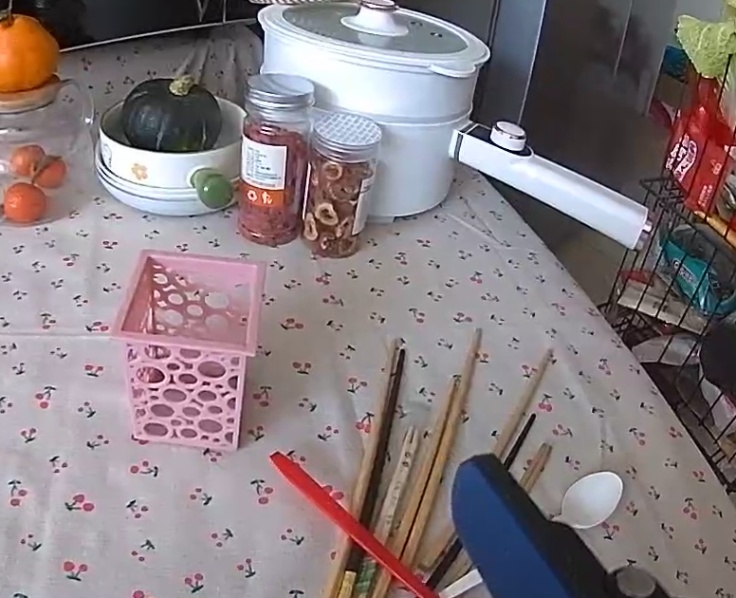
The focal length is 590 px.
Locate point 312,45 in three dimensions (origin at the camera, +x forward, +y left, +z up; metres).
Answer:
(0.470, 0.039, 0.218)

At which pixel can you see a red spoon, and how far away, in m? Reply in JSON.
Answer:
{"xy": [393, 570], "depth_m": 0.299}

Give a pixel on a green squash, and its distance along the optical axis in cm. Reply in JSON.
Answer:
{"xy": [170, 116], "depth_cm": 49.7}

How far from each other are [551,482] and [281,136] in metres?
0.338

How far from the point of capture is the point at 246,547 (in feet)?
0.999

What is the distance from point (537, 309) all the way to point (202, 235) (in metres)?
0.320

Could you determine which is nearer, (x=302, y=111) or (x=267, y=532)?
(x=267, y=532)

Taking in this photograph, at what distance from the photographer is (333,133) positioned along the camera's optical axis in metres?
0.468

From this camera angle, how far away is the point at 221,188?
0.473 meters

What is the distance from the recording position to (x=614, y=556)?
13.34 inches

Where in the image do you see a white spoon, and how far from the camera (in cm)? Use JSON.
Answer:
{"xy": [591, 501], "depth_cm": 36.3}

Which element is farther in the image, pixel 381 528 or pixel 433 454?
pixel 433 454

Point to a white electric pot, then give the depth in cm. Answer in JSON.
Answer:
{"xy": [375, 98], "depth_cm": 48.9}

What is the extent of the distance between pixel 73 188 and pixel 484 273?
0.423m

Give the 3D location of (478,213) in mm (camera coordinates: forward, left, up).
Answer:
(647, -127, 94)

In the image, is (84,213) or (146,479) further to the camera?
(84,213)

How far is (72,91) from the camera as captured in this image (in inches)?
19.64

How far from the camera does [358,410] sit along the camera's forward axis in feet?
1.329

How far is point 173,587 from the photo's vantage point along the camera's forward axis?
27.4 cm

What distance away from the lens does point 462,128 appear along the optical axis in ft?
1.823

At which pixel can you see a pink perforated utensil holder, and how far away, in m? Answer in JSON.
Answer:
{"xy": [193, 345], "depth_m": 0.284}

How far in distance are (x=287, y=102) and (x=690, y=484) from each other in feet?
1.443
